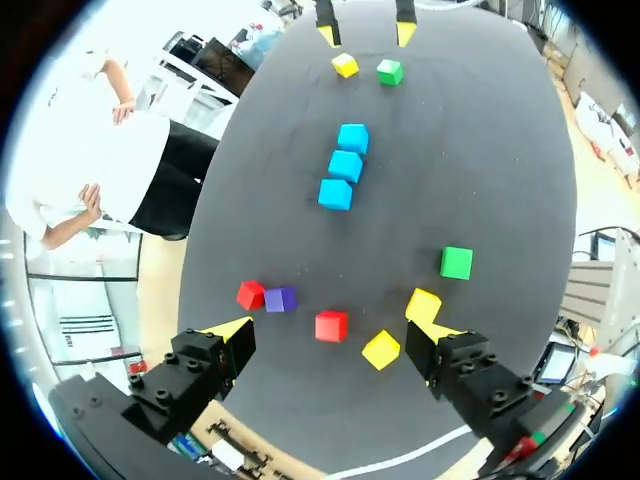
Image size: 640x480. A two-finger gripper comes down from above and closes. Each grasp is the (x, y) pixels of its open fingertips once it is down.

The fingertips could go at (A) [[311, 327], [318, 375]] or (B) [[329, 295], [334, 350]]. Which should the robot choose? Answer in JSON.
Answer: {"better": "B", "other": "misses"}

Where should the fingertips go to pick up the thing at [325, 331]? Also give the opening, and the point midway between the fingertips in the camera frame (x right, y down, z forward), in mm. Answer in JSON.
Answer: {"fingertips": [[314, 320], [355, 328]], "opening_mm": 56, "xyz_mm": [6, 100, 250]}

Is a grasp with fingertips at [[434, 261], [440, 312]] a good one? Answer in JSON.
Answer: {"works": false, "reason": "finger_hits_object"}

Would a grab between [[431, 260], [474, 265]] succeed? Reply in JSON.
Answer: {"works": true}

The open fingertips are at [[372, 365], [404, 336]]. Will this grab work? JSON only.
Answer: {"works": true}

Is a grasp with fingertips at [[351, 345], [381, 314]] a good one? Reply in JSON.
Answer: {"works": false, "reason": "slips"}

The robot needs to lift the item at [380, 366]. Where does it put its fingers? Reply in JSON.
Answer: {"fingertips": [[382, 314], [389, 376]]}

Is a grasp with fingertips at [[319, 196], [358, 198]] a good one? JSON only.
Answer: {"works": true}

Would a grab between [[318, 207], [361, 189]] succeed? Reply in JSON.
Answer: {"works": true}

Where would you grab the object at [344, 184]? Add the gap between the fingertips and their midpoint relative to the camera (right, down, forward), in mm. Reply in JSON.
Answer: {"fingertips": [[318, 206], [360, 188]], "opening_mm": 60, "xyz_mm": [12, -59, 262]}

